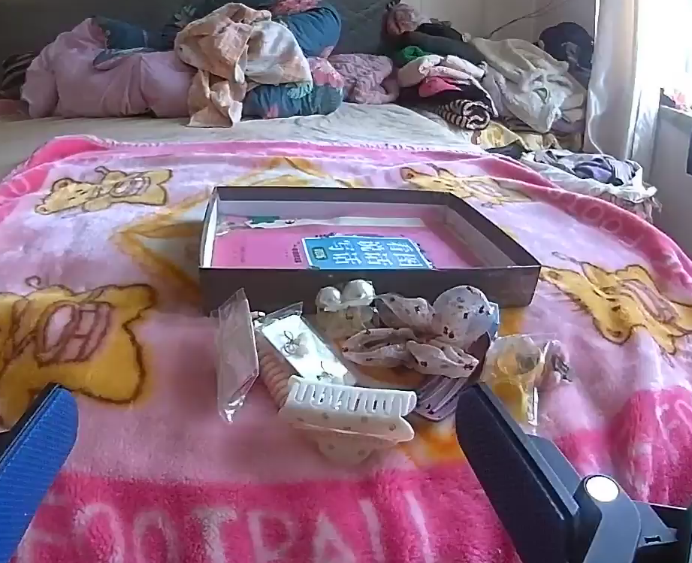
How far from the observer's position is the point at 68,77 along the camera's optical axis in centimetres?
129.4

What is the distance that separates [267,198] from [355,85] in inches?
55.31

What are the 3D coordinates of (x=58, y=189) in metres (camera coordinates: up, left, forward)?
(0.139, 0.432, 0.595)

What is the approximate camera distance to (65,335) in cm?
28.4

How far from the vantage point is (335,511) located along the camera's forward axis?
8.73 inches

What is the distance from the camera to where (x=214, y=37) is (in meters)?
1.210

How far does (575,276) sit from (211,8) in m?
1.617

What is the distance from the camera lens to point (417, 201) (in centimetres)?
58.8

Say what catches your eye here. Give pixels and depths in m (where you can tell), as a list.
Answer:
- shallow dark box [264, 287]: 0.347 m
- clear sachet [234, 355]

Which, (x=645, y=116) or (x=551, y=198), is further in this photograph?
(x=645, y=116)

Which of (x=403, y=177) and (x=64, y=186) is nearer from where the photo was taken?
(x=64, y=186)

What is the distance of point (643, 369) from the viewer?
0.317m

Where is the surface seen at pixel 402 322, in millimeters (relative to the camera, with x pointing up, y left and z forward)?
(-30, -42, 339)

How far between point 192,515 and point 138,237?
0.341 metres

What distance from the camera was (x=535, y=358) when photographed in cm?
30.7

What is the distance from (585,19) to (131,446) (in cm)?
249.5

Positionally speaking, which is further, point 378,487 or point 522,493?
point 378,487

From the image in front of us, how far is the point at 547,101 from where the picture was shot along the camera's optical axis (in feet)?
5.627
